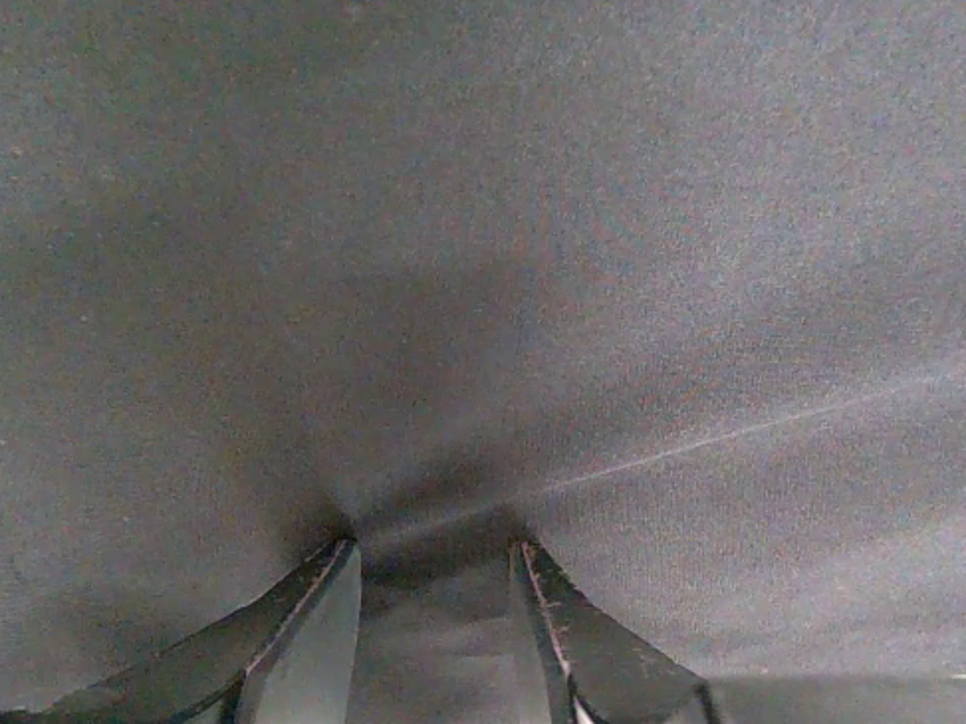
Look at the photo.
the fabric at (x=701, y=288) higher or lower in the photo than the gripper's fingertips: Higher.
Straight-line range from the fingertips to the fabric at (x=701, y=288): 69 millimetres.
